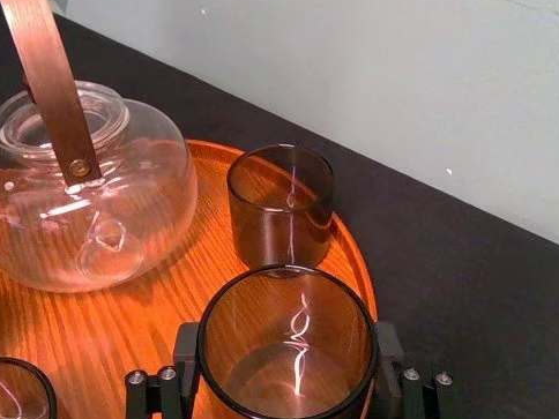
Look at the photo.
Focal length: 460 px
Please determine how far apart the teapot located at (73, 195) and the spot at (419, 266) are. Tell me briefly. Best guess: 22 cm.
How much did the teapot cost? The photo can't tell me that.
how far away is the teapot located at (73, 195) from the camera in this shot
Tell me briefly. 24 cm or so.
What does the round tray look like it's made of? It looks like it's made of wood, with the grain showing.
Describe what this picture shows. A gripper is at a dark glass cup on a round orange-brown wooden tray, which also holds a clear teapot and other dark cups, on a black surface beside a pale wall.
